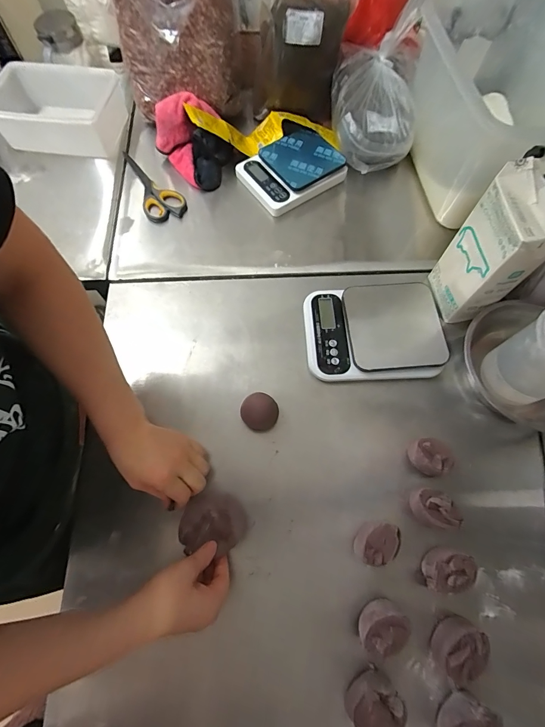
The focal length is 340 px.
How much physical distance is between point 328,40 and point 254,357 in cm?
56.9

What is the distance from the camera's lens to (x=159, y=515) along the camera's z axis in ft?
1.61

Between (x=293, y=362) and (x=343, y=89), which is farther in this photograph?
(x=343, y=89)

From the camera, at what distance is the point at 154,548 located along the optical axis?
0.46 metres

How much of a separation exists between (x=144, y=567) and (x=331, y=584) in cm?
24.1

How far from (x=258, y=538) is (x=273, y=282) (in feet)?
1.25

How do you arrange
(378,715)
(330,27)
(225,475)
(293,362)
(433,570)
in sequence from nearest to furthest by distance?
(378,715) → (433,570) → (225,475) → (293,362) → (330,27)

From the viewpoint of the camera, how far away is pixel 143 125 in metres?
0.71

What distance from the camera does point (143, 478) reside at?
1.288ft

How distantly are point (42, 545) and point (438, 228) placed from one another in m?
0.76

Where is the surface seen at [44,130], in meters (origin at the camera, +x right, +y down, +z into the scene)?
(-0.421, -0.430, 0.630)

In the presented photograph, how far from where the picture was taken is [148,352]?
524 millimetres

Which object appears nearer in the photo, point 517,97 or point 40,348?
point 40,348

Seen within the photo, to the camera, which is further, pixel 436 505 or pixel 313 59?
pixel 313 59

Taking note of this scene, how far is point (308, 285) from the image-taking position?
1.817 ft

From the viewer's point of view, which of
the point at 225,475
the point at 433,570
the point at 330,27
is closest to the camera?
the point at 433,570

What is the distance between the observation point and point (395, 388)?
1.649ft

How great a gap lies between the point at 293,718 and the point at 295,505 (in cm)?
21.2

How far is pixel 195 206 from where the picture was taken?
64.1 centimetres

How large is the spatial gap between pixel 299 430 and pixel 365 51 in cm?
68.7

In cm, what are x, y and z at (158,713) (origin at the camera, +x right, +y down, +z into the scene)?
(-12.3, 37.8, 36.9)

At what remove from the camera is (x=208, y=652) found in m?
0.39

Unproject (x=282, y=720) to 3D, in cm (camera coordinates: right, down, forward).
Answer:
(1.1, 38.5, 36.9)
